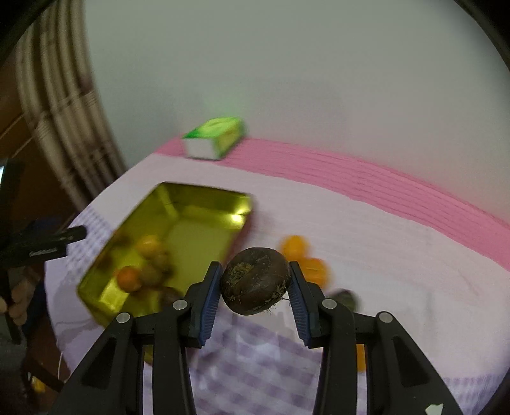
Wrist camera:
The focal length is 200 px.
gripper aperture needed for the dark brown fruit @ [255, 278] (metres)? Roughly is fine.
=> 0.04 metres
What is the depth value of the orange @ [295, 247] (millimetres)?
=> 208 millimetres
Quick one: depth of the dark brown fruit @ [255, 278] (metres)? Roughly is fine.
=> 0.09 metres
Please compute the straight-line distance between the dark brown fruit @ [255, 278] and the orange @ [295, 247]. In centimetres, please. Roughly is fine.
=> 12 centimetres
